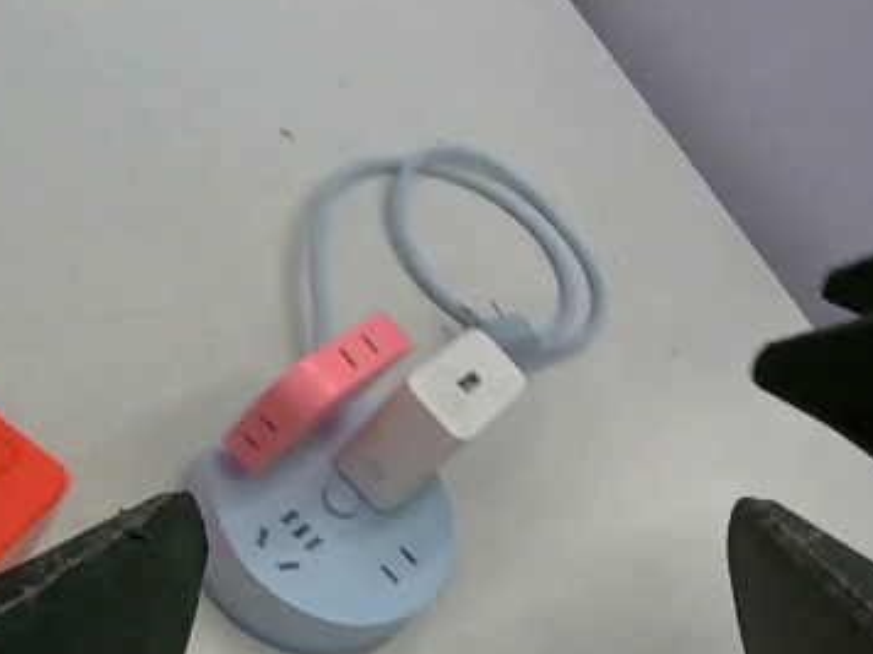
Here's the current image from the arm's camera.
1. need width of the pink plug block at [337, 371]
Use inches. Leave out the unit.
0.7
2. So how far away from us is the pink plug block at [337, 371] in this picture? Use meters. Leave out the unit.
0.316
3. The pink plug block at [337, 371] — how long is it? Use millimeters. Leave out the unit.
73
